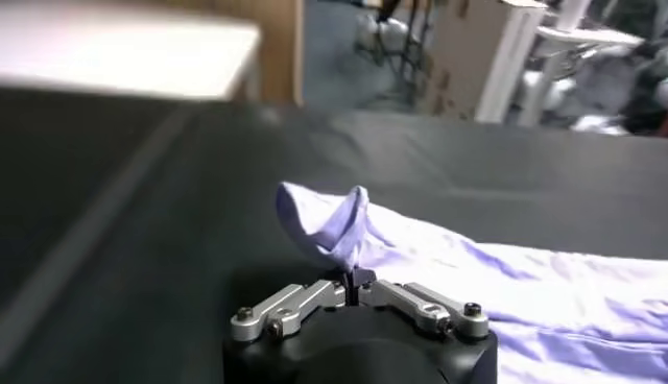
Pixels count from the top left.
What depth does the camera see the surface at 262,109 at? roughly 52.7 centimeters
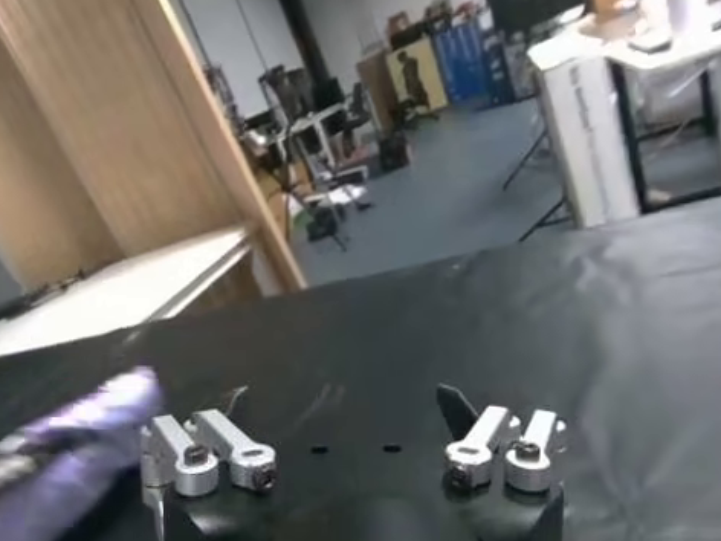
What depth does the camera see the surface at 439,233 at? roughly 308.1 centimeters
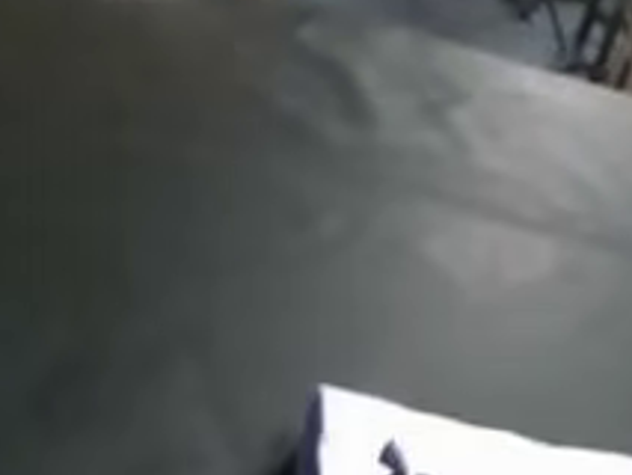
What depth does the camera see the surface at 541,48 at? roughly 312.5 centimeters
